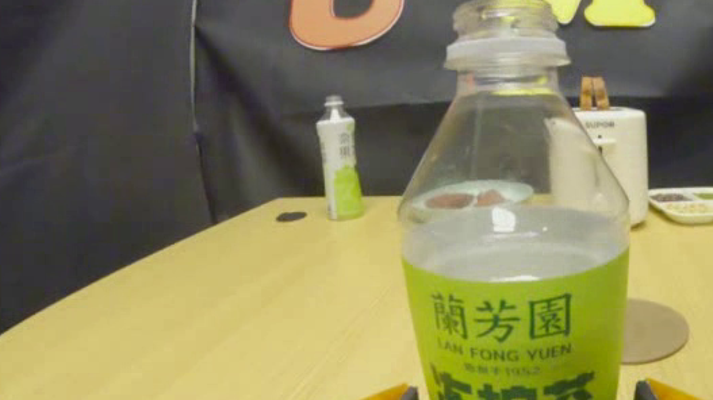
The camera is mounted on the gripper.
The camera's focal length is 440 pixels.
depth from camera for the bottle seen at [516, 292]
(in m)
=> About 0.088 meters.
Guess how far the shallow tray seen at [702, 204] is from the lens. (in m)
=> About 0.452 meters.
For this image, determine the depth of the white container seen at [618, 146]. (in m)
=> About 0.428 meters.
For this image, is the camera closer to the round brown coaster seen at [656, 331] or not, when compared with the spot at pixel [610, 33]? (Y/N)
=> Y.
At what distance from the camera does the spot at pixel [568, 358] appear (m)?
=> About 0.088 meters.
What depth does the camera see the tabletop seen at [196, 346] at (m)?
=> About 0.323 meters.
